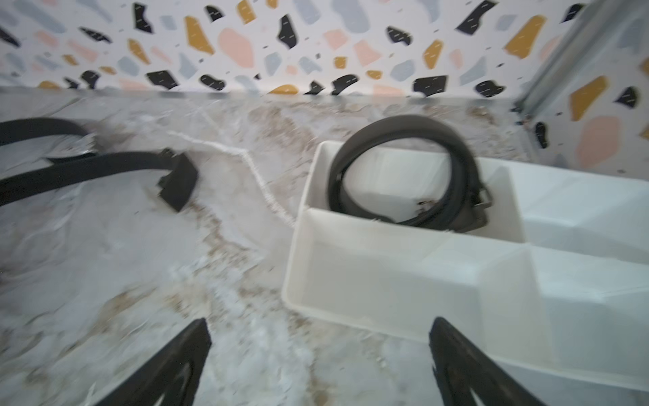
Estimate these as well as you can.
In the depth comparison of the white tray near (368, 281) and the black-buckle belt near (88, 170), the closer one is the white tray.
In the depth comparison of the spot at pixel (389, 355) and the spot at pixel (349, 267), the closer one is the spot at pixel (389, 355).
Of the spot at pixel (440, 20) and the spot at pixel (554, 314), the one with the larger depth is the spot at pixel (440, 20).
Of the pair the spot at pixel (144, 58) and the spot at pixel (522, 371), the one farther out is the spot at pixel (144, 58).
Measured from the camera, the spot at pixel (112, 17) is 35.8 centimeters away.
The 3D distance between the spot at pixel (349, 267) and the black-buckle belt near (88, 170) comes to 38.2 centimeters.
